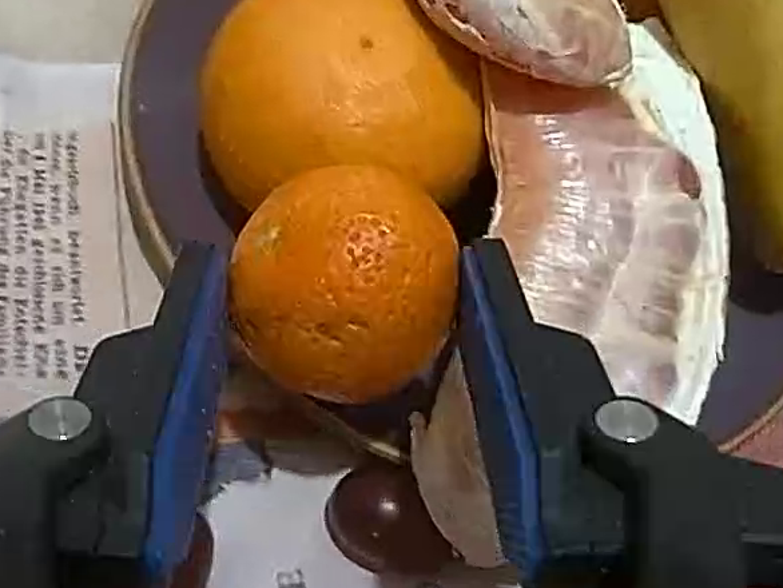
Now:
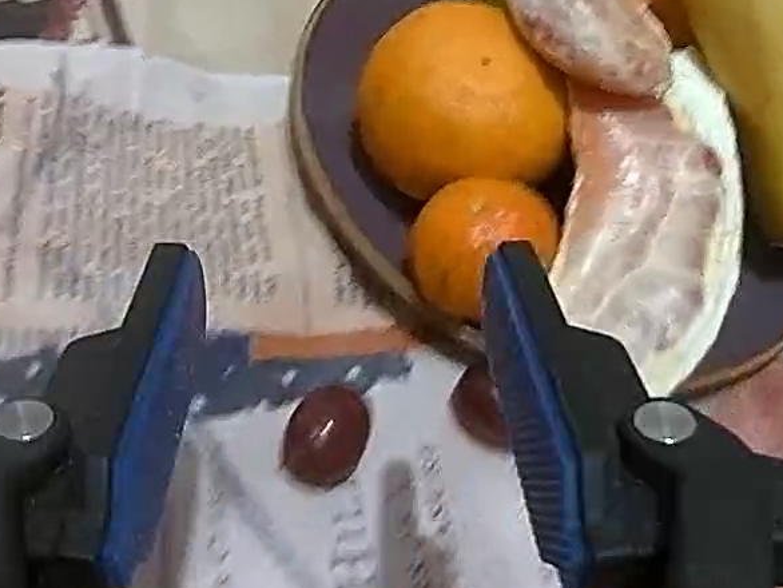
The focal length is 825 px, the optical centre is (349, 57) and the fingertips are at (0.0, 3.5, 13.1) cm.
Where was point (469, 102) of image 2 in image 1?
[343, 98]
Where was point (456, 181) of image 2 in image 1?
[327, 208]
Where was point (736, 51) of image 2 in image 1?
[717, 15]
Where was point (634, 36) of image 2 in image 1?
[575, 2]
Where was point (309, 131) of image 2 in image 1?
[135, 142]
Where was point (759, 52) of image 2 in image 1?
[748, 15]
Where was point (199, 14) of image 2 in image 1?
out of view
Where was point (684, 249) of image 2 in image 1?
[651, 305]
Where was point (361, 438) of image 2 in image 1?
[197, 573]
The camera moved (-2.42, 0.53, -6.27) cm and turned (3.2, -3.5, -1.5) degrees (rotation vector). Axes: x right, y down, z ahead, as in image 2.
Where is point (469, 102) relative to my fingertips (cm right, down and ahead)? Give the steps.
Same point in image 1: (343, 98)
Lens distortion: small
With the camera's turn undone = (343, 98) rotated by (-3.2, 3.5, 1.5) degrees = (392, 145)
Parallax in x = 392 - 469 = -77 px
Pixels from centre = 392 - 349 = 43 px
Depth = (focal length · move right - pixels from centre · move ahead) / parallax = (825 · (-2.42) - 43 · (-6.27)) / (-77) = (-1996.5 - (-269.61)) / (-77) = -1726.89 / (-77) = 22.4 cm
Right of the camera = (x - centre x) · depth / focal length = (469 - 349) · 22.4 / 825 = 3.3 cm
Down from the camera = (y - centre y) · depth / focal length = (102 - 57) · 22.4 / 825 = 1.2 cm
From the fingertips = (right, down, depth) - fingertips = (3.3, 1.2, 22.4) - (0.0, 3.5, 13.1) = (3.3, -2.3, 9.3) cm
Would the fingertips close on that exact spot? no
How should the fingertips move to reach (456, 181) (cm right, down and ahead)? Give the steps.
Same point in image 1: (327, 208)
Lens distortion: small
With the camera's turn undone = (327, 208) rotated by (-3.2, 3.5, 1.5) degrees = (373, 256)
Parallax in x = 373 - 456 = -83 px
Pixels from centre = 373 - 349 = 24 px
Depth = (focal length · move right - pixels from centre · move ahead) / parallax = (825 · (-2.42) - 24 · (-6.27)) / (-83) = (-1996.5 - (-150.48)) / (-83) = -1846.02 / (-83) = 22.2 cm
Right of the camera = (x - centre x) · depth / focal length = (456 - 349) · 22.2 / 825 = 2.9 cm
Down from the camera = (y - centre y) · depth / focal length = (181 - 57) · 22.2 / 825 = 3.3 cm
From the fingertips = (right, down, depth) - fingertips = (2.9, 3.3, 22.2) - (0.0, 3.5, 13.1) = (2.9, -0.2, 9.1) cm
Would the fingertips close on that exact spot? no
